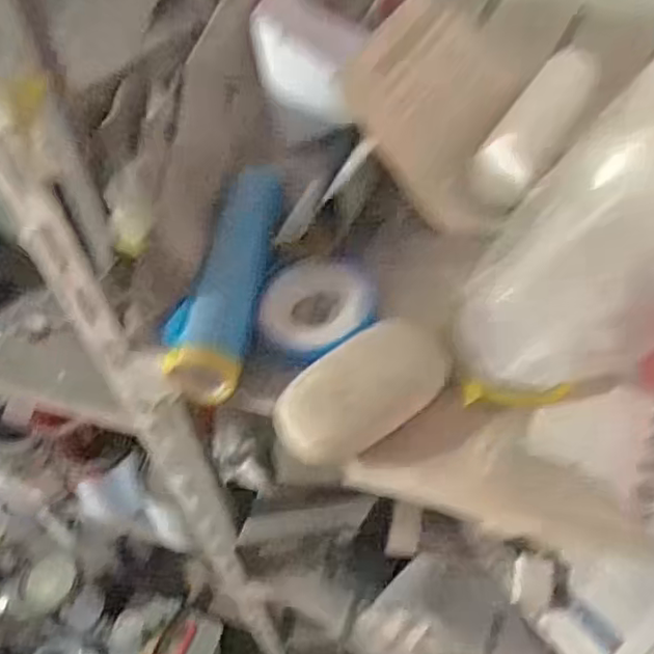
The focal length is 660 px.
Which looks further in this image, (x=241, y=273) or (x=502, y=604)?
(x=502, y=604)

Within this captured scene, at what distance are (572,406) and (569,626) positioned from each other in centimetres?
43.8

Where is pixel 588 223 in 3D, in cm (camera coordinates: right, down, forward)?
(12.0, -4.8, 30.5)

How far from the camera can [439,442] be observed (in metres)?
0.357

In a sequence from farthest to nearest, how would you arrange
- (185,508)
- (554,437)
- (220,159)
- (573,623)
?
1. (185,508)
2. (573,623)
3. (220,159)
4. (554,437)

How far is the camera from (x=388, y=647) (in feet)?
2.390

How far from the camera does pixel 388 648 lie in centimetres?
72.9

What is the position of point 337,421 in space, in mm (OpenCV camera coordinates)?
(6, 49, 341)

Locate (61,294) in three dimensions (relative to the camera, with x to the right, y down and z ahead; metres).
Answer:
(-0.154, -0.019, 0.385)

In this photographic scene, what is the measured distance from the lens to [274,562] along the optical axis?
0.763 metres

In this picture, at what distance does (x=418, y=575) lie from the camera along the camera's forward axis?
0.704 meters

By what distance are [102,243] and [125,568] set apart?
1.077 m

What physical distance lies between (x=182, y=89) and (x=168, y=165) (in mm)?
70

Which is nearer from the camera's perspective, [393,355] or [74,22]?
[393,355]

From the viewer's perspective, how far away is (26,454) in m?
0.906

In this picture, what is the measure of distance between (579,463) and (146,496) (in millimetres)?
702

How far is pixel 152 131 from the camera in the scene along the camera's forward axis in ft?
1.375

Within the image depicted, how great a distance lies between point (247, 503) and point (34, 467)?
0.299 meters

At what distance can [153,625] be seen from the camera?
3.806 feet

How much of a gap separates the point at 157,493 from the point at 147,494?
0.023 meters

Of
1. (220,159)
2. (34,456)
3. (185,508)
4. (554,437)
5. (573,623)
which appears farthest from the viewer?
(34,456)

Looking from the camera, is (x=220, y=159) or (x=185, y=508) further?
(x=185, y=508)

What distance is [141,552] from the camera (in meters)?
1.327
